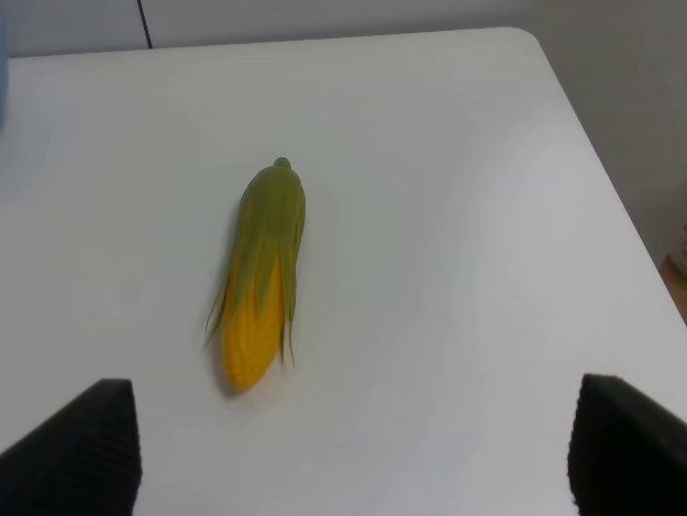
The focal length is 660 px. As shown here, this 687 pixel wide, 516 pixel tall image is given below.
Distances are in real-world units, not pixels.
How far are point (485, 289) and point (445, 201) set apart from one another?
9.0 cm

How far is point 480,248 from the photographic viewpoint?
496 mm

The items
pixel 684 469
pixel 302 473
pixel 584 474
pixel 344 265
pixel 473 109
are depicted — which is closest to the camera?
pixel 684 469

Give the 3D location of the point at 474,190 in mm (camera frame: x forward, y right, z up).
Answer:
(536, 105, 54)

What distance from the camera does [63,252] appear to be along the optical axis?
0.494m

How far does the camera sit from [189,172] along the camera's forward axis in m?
0.549

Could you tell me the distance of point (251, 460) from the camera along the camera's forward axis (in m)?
0.394

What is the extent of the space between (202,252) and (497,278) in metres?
0.217

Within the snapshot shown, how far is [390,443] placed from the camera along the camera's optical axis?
0.399 metres

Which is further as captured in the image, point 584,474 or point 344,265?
point 344,265

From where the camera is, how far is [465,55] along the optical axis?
656 millimetres

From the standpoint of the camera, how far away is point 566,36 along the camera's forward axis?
72.3 centimetres

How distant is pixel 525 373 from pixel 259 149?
28.9 centimetres

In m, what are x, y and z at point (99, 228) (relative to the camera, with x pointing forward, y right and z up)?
(0.509, -0.187, 0.023)

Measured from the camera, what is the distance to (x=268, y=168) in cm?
50.6

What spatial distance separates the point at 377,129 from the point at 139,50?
0.262 meters

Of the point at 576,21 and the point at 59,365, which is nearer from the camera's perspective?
the point at 59,365

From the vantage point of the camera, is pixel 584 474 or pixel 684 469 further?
pixel 584 474

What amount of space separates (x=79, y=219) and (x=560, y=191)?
1.240 feet

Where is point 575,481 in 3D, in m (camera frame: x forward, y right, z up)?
(0.120, 0.042, -0.040)

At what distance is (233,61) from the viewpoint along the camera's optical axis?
2.137ft

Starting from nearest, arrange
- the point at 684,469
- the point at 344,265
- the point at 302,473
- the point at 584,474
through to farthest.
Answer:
the point at 684,469 < the point at 584,474 < the point at 302,473 < the point at 344,265

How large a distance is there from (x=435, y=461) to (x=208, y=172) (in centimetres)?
29.8
